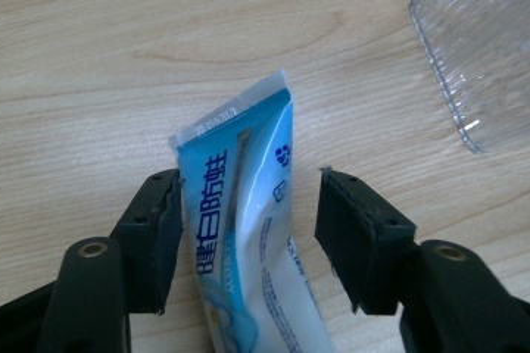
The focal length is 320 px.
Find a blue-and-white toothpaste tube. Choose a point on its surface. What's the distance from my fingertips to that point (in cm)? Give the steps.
Where the fingertips would meet: at (246, 198), depth ≈ 11.4 cm
Blue-and-white toothpaste tube: at (233, 147), depth ≈ 10.6 cm
Ahead = object depth − fingertip depth = 10.6 − 11.4 = -0.8 cm
Right of the fingertips ≈ -0.5 cm
Down from the fingertips ≈ -1.7 cm
Total distance = √(ahead² + right² + down²) = √((-0.8)² + (-0.5)² + (-1.7)²) = 1.9 cm
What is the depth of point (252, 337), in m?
0.083
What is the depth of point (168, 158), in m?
0.134
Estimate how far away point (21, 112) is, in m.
0.137
